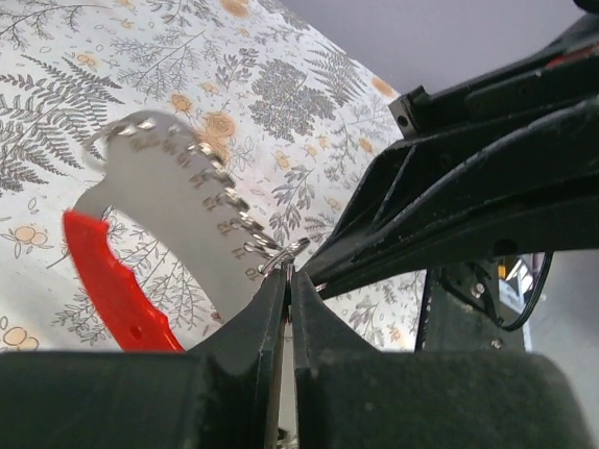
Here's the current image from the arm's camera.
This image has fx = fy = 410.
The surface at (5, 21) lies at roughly 312 mm from the camera.
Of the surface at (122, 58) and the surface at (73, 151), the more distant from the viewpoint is the surface at (122, 58).
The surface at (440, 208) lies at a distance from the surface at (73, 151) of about 246 mm.
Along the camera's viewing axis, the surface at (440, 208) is 146 mm out.
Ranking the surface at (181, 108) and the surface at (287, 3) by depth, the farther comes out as the surface at (287, 3).
